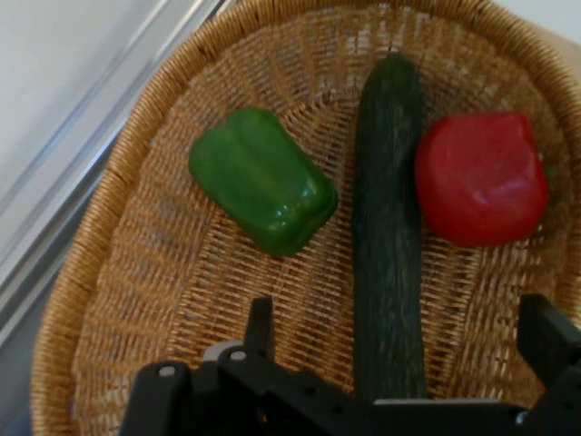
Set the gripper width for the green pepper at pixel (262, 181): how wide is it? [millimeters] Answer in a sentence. For the green pepper at pixel (262, 181), the width is 57 mm.
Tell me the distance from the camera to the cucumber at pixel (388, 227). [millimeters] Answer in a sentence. In this image, the depth of the cucumber at pixel (388, 227) is roughly 301 mm.
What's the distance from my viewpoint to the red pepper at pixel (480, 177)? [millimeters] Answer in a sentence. In this image, the depth of the red pepper at pixel (480, 177) is roughly 280 mm.
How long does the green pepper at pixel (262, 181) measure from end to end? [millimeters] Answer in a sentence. The longest side of the green pepper at pixel (262, 181) is approximately 86 mm.
